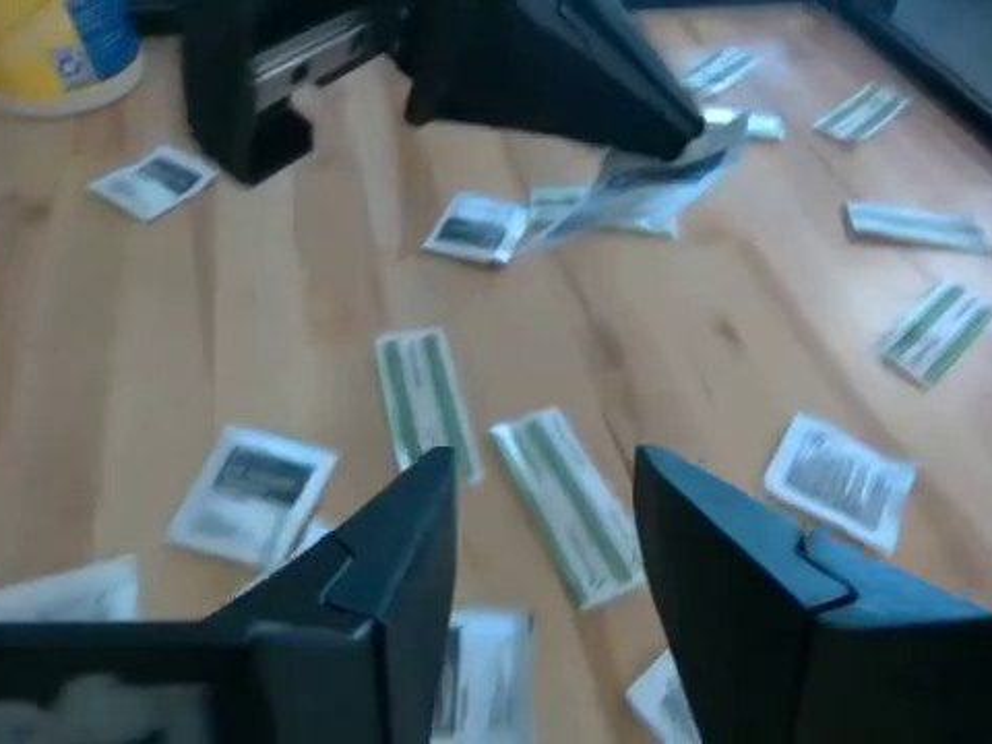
Prompt: Need to align with the little tilted at pixel (643,184): what's my horizontal and vertical correction in cm? Just the number. Positive means right and up.
Response: [3.1, 3.7]

Prompt: how far till the fingertips are even with the little tilted at pixel (643,184)
Report lengths in cm. Just the number.
Response: 9.9

